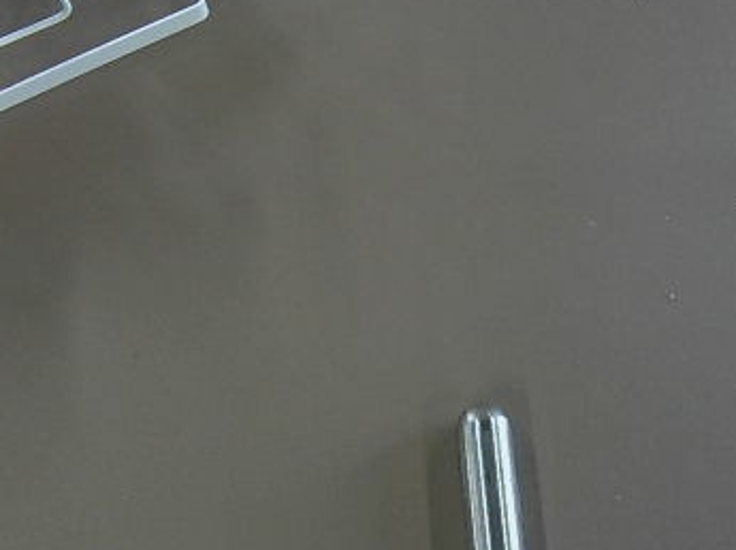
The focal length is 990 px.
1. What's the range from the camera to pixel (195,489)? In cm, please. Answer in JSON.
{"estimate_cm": 42.8}
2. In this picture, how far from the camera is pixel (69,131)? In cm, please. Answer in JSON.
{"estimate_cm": 46.5}
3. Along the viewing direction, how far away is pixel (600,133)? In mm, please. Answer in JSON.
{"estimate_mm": 467}
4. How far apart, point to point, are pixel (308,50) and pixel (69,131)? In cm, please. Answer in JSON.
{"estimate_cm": 11.6}
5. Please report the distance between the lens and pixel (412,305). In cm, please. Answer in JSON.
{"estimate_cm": 44.7}
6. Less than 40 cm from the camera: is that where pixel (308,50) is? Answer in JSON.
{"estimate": false}
